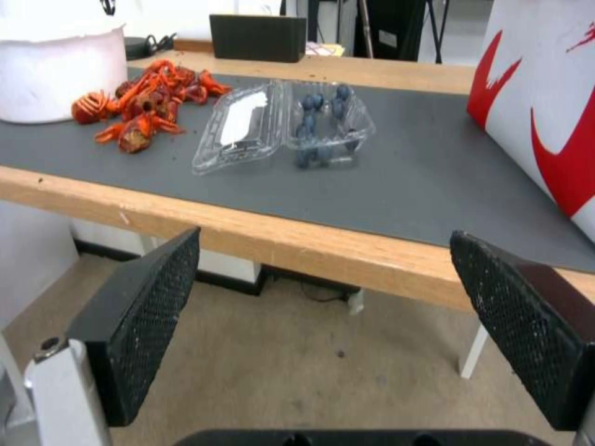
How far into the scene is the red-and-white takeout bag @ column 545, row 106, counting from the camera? ~28.5 centimetres
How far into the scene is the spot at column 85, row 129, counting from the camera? ~42.3 centimetres
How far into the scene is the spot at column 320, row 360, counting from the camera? ~109.0 centimetres
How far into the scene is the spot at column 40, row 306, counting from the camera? ~127.1 centimetres
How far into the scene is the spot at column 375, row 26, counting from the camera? ~248.9 centimetres
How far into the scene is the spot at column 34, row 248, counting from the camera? ~127.2 centimetres
